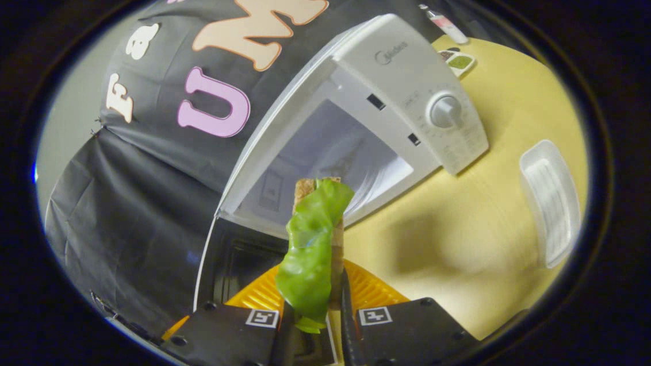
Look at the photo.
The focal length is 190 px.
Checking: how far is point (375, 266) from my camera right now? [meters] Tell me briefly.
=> Roughly 0.284 metres.
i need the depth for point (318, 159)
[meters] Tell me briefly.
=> Somewhere near 0.476 metres.
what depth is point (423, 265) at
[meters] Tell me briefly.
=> Around 0.219 metres.
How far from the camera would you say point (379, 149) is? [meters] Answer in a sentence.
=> I'd estimate 0.347 metres.
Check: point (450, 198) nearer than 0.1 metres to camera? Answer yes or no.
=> No
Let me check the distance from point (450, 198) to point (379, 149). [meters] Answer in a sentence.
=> It comes to 0.173 metres.
